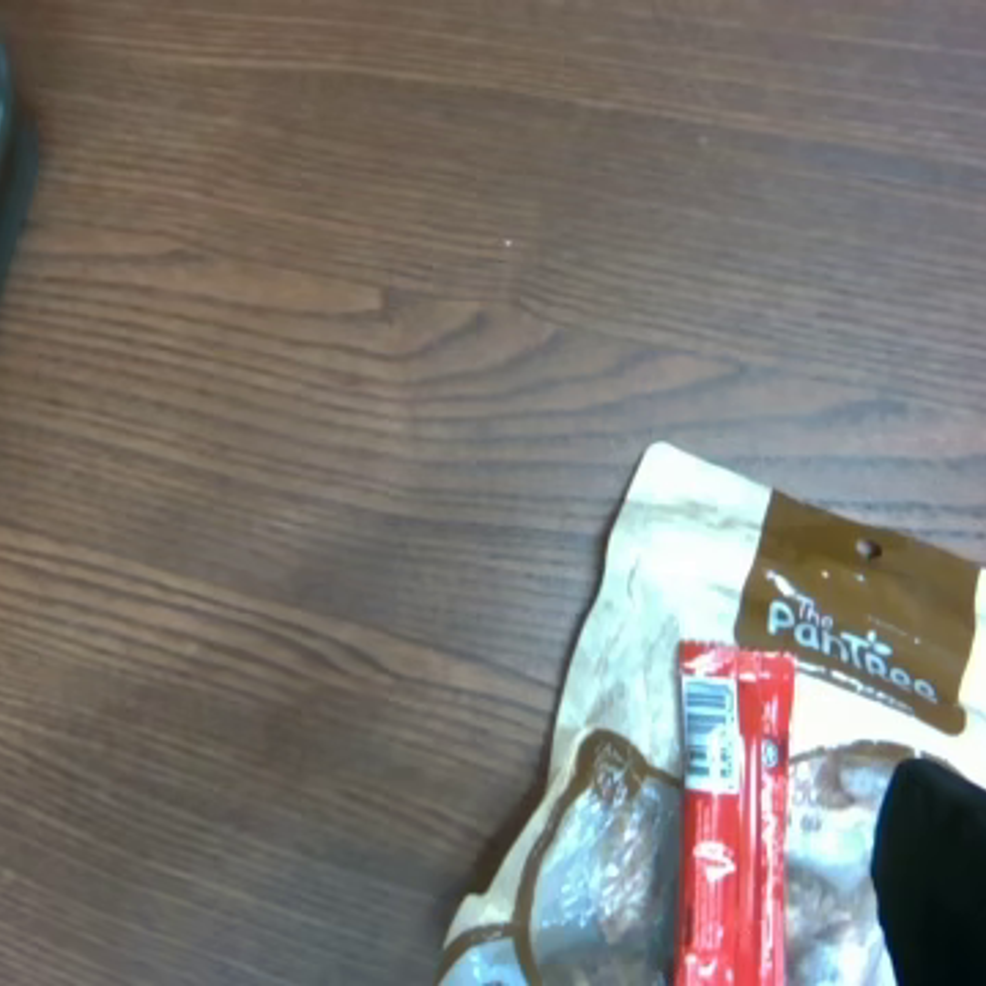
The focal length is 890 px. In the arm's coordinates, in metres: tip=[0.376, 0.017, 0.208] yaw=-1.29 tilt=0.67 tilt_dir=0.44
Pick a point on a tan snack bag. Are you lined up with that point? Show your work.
Tan snack bag: at (951, 666)
Spot straight below the gripper: (465, 725)
Offset right in the image ≈ 0.150 m
Offset up in the image ≈ 0.021 m
Image right, in the arm's axes = (cos(yaw), sin(yaw)) = (cos(-1.29), sin(-1.29)) = (0.277, -0.961)
Image up, in the arm's axes = (-sin(yaw), cos(yaw)) = (0.961, 0.277)
Move = offset right · image right + offset up · image up = 0.150 · (0.277, -0.961) + 0.021 · (0.961, 0.277) = (0.062, -0.138) m
New position = tip + move = (0.376, 0.017) + (0.062, -0.138) = (0.438, -0.121) m
Distance to move = √(0.062² + (-0.138)²) = 0.151 m
Lined up (within 0.02 m)? 0.151 ≥ 0.02, so no
